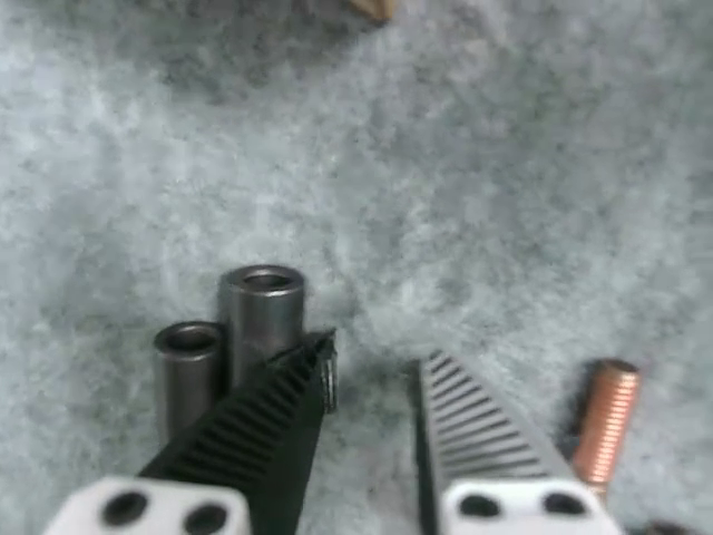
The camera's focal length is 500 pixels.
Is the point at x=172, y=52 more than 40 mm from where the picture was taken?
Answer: Yes.
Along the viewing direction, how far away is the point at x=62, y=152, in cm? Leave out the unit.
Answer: 10.8
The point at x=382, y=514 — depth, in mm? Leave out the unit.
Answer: 129
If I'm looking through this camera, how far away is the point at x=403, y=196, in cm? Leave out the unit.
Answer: 10.0
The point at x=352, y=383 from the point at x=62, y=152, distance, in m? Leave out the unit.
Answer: 0.081
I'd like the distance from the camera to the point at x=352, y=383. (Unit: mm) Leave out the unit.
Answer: 117
